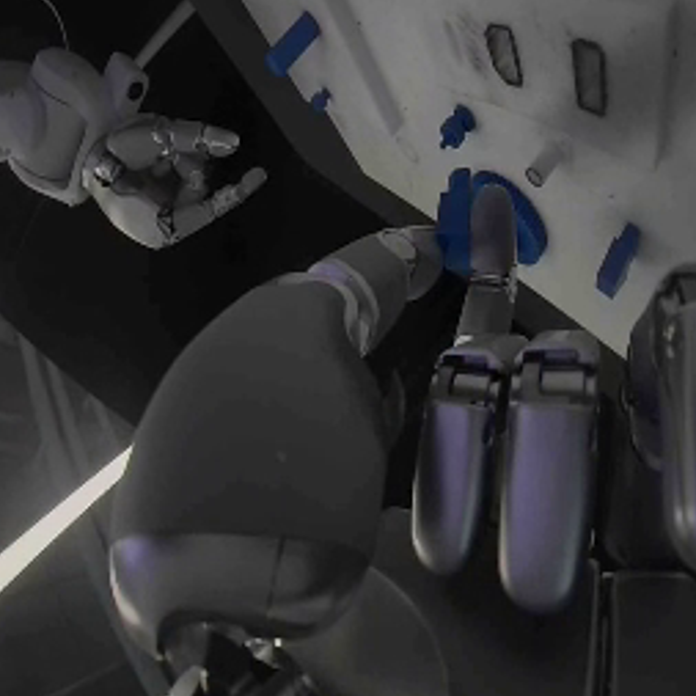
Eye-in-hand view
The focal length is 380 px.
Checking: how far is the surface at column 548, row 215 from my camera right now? The camera is 18.5 cm from the surface at column 548, row 215.
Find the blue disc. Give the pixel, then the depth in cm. column 526, row 224, 19.3 cm
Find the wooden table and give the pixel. No wooden table in view, so I can't say.
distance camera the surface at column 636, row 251 13.9 cm from the camera.
